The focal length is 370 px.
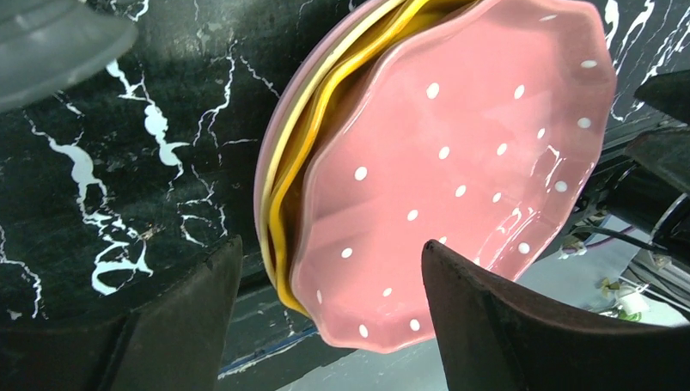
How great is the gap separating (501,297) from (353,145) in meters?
0.081

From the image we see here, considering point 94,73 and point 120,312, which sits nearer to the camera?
point 120,312

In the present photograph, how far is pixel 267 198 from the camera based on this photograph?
0.449ft

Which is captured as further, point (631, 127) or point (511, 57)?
point (631, 127)

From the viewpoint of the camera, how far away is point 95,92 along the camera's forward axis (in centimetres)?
13.6

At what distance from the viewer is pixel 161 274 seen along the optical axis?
0.101 metres

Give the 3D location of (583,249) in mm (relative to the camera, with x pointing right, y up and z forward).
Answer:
(313, -71, 489)

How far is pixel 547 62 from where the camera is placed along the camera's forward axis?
0.587ft

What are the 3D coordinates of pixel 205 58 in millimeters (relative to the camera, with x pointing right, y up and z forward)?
(-57, 56, 150)

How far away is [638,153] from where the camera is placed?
0.571 ft

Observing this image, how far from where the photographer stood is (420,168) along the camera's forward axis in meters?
0.175

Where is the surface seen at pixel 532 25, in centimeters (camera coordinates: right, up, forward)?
(7.9, 7.2, 15.8)

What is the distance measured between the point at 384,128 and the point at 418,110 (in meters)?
0.018

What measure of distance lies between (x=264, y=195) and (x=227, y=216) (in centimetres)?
6.7

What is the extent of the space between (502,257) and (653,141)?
0.376ft

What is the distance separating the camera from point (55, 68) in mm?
126

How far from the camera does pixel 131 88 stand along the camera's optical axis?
0.465ft

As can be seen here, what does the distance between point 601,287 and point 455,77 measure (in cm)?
67.3

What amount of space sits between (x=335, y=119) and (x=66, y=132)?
103 millimetres

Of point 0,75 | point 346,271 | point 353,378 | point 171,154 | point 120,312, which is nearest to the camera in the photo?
point 120,312

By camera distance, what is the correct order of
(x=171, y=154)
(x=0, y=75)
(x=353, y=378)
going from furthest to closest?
(x=353, y=378) → (x=171, y=154) → (x=0, y=75)

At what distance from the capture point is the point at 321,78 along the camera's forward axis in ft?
0.413

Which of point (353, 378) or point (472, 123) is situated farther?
point (353, 378)
